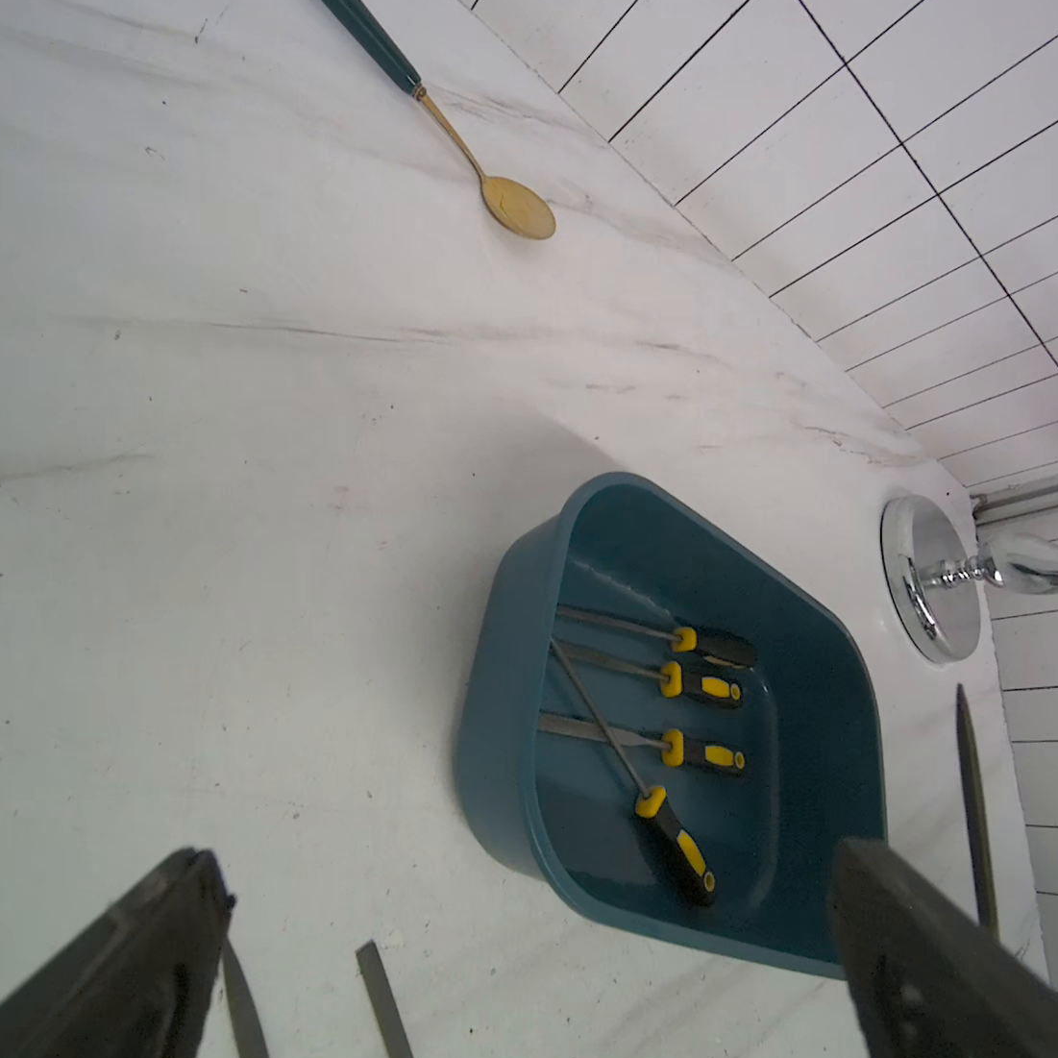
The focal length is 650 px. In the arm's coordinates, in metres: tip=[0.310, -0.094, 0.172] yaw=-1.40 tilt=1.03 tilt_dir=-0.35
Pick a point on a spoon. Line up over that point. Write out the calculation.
Spoon: pixel (518, 208)
Spot straight below the gripper: (196, 821)
Error right in the picture ~ 0.127 m
Error up in the picture ~ 0.305 m
Picture right, in the arm's axes = (cos(yaw), sin(yaw)) = (cos(-1.40), sin(-1.40)) = (0.170, -0.985)
Picture up, in the arm's axes = (-sin(yaw), cos(yaw)) = (0.985, 0.170)
Move = error right * picture right + error up * picture up = 0.127 * (0.170, -0.985) + 0.305 * (0.985, 0.170) = (0.322, -0.073) m
New position = tip + move = (0.310, -0.094) + (0.322, -0.073) = (0.632, -0.167) m
Length of the move = sqrt(0.322**2 + (-0.073)**2) = 0.330 m
Lined up before moving (within 0.02 m)? 0.330 >= 0.02, so no
